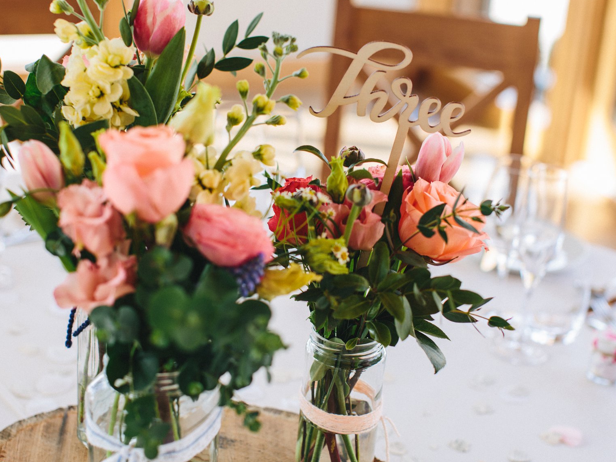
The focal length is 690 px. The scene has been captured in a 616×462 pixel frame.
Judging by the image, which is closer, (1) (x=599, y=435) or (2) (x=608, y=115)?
(1) (x=599, y=435)

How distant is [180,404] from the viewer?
561 mm

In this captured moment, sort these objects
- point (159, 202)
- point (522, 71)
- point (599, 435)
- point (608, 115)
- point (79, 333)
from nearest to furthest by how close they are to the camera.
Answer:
point (159, 202)
point (79, 333)
point (599, 435)
point (522, 71)
point (608, 115)

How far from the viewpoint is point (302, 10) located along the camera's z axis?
15.7 ft

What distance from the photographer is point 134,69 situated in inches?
24.3

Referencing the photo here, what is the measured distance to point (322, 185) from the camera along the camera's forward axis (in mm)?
634

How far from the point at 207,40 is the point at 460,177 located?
6.32 ft

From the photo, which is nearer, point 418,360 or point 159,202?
point 159,202

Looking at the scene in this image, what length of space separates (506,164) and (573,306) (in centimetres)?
26

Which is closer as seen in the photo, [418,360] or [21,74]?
[418,360]

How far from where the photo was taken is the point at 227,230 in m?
0.48

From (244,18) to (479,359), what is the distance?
12.6ft

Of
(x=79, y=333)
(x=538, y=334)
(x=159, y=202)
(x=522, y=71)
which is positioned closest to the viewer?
(x=159, y=202)

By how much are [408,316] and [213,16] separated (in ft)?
13.3

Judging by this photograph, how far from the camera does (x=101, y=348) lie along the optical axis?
0.63m

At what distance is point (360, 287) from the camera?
1.87ft

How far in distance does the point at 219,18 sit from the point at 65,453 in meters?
4.04

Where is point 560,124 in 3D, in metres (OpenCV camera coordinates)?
(1.38, -0.58, 3.80)

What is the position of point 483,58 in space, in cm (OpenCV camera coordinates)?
(46, -45, 181)

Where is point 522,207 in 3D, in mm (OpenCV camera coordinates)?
(334, -36, 1085)

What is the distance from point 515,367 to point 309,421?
43 cm

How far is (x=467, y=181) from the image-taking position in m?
3.61

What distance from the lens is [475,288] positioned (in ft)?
3.88
